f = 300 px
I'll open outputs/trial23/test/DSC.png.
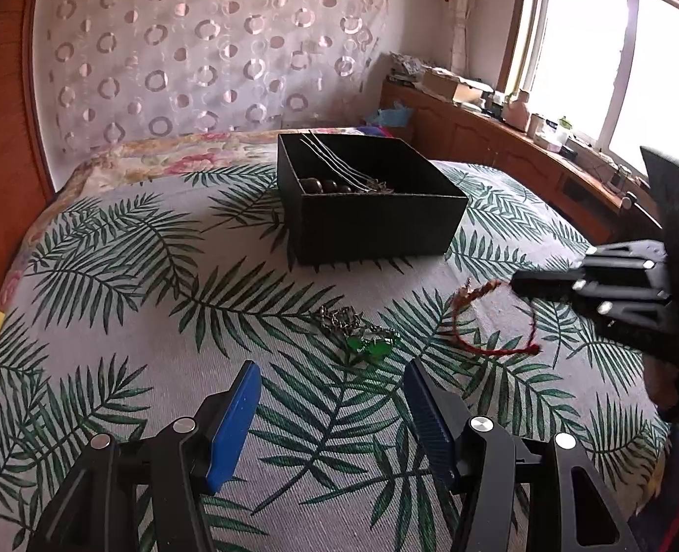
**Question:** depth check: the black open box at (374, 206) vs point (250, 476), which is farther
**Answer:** The black open box at (374, 206)

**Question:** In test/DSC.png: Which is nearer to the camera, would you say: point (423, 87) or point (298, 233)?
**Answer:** Point (298, 233)

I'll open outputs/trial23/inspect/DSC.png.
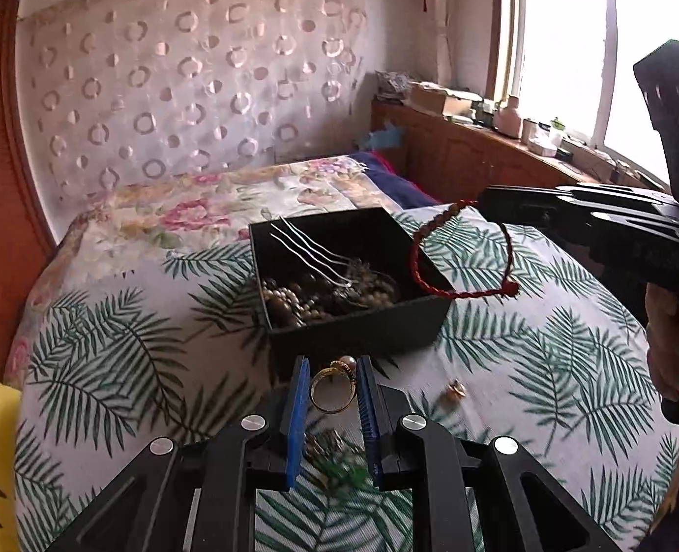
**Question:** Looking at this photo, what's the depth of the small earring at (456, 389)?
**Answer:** Approximately 191 mm

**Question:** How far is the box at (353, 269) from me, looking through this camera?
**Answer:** Approximately 263 mm

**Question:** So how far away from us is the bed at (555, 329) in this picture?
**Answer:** Approximately 243 mm

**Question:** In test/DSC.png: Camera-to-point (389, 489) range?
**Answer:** Approximately 111 mm

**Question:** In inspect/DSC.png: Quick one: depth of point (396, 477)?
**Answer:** Approximately 64 mm

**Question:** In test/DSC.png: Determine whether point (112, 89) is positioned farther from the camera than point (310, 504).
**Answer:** Yes

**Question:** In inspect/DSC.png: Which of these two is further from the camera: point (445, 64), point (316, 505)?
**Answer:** Point (445, 64)

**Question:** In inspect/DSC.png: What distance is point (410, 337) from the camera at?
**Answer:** Approximately 211 mm

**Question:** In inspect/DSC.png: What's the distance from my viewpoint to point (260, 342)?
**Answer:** Approximately 226 mm

